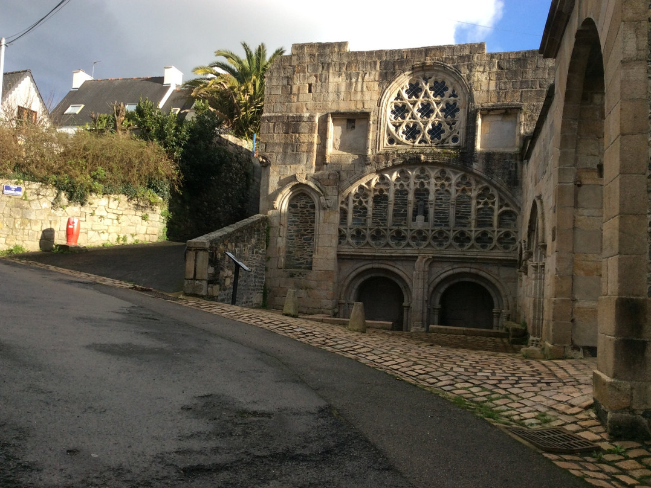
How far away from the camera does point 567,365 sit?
731 centimetres

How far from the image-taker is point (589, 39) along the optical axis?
718cm

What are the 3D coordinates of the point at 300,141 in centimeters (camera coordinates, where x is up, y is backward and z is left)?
(295, -1617, 73)

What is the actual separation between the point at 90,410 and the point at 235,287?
7840 mm

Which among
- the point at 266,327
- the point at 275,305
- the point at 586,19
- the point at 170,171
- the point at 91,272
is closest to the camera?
the point at 586,19

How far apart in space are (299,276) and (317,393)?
1033 cm

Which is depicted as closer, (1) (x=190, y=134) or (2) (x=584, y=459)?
(2) (x=584, y=459)

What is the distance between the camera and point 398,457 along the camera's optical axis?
13.0 feet

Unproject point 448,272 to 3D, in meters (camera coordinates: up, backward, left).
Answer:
(-0.75, -15.02, -3.30)

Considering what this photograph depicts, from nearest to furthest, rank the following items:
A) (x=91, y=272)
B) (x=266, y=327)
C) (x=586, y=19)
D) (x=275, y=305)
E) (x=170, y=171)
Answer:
(x=586, y=19) → (x=266, y=327) → (x=91, y=272) → (x=275, y=305) → (x=170, y=171)

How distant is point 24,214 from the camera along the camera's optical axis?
14.9m

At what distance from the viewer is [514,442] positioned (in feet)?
15.0

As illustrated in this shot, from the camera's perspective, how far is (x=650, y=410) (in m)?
4.68

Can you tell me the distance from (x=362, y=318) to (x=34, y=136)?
11.0 metres

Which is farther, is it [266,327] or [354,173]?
[354,173]

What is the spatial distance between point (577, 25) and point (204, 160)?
50.1 feet

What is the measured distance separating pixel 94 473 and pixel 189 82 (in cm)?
2586

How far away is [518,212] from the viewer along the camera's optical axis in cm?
1462

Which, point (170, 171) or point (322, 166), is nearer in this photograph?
point (322, 166)

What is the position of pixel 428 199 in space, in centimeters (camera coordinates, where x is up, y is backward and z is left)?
(121, -1531, -282)

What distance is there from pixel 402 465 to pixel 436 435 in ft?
2.72

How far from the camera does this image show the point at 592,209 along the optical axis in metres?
8.03

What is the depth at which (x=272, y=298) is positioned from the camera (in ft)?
52.3
